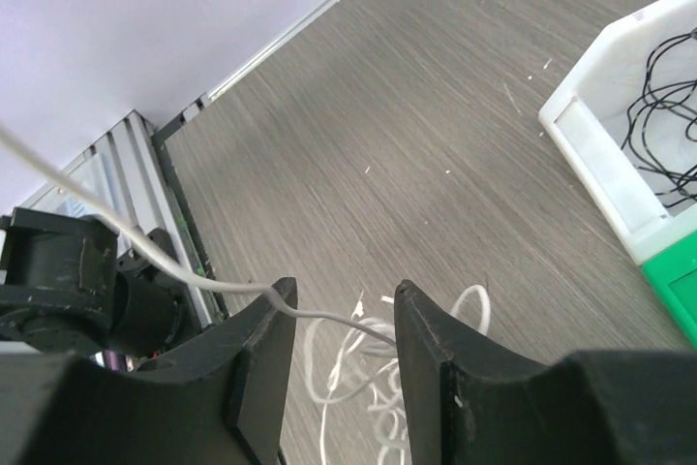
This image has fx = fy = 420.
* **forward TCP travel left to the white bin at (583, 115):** 141mm
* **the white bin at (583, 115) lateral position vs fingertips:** right 147mm
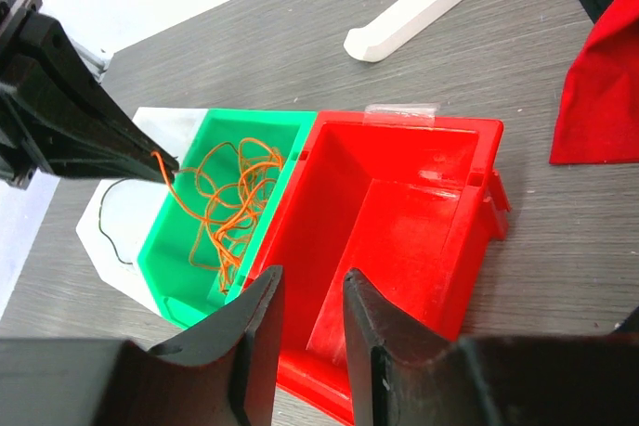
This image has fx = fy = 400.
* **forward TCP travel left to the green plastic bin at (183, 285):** 102mm
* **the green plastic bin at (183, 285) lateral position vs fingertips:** left 114mm
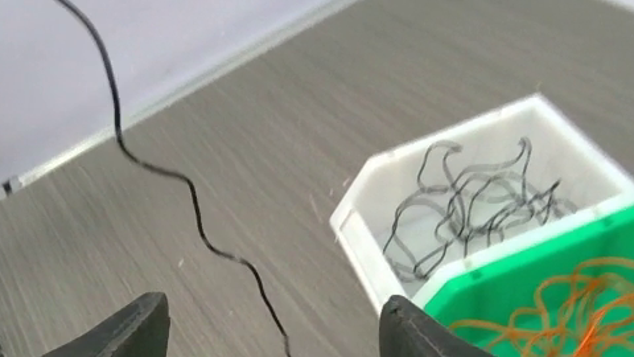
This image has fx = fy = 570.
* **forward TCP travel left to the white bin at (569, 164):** 216mm
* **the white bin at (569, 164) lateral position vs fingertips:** right 209mm
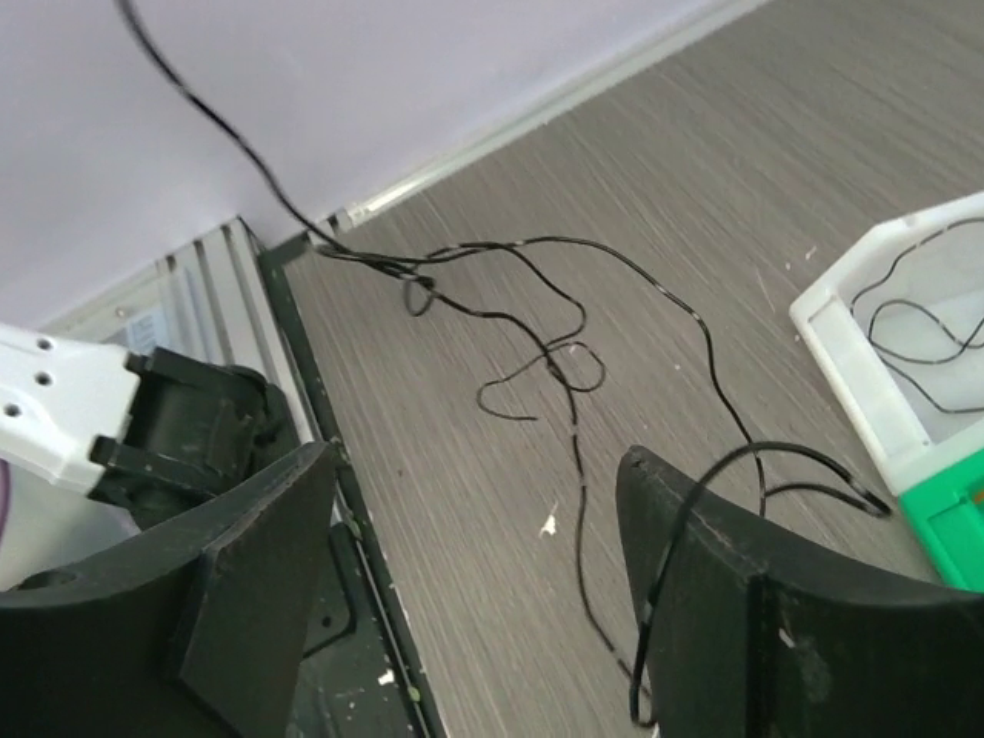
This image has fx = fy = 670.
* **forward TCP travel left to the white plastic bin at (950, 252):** 193mm
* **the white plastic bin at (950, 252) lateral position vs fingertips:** right 253mm
